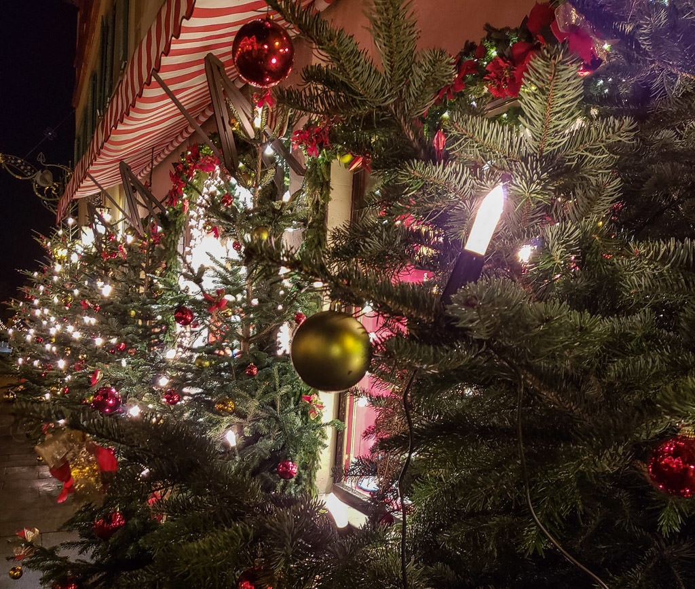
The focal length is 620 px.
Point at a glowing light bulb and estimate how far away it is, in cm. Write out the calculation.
Pixel: (486, 220)
Edges: (473, 253), (501, 184)
Size in pixels = √((501 - 473)² + (253 - 184)²) = 74 px
Actual size ≈ 6.0 cm
Depth = focal length · actual size / size in pixels = 620 · 6.0 / 74 = 50.3 cm
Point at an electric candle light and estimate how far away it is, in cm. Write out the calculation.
Pixel: (476, 242)
Edges: (446, 304), (501, 184)
Size in pixels = √((501 - 446)² + (304 - 184)²) = 132 px
Actual size ≈ 10.7 cm
Depth = focal length · actual size / size in pixels = 620 · 10.7 / 132 = 50.3 cm
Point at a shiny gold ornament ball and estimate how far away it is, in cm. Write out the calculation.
Pixel: (330, 351)
Edges: (292, 339), (368, 363)
Size in pixels = √((368 - 292)² + (363 - 339)²) = 80 px
Actual size ≈ 6.8 cm
Depth = focal length · actual size / size in pixels = 620 · 6.8 / 80 = 52.7 cm
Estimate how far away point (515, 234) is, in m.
0.675
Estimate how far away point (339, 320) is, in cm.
52.5
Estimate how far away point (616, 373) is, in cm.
50.1
